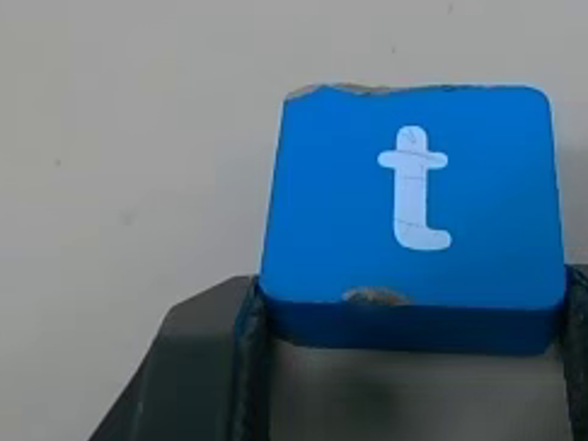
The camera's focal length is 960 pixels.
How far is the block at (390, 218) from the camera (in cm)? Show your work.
Real span ≈ 2.9 cm
Opposite edges: (270, 217), (560, 221)
Span in the image = √((560 - 270)² + (221 - 217)²) = 290 px
Distance from the camera = focal length · real span / span in the image = 960 · 2.9 / 290 = 9.6 cm
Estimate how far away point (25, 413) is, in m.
0.10
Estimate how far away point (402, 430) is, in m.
0.10
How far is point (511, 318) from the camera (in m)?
0.09
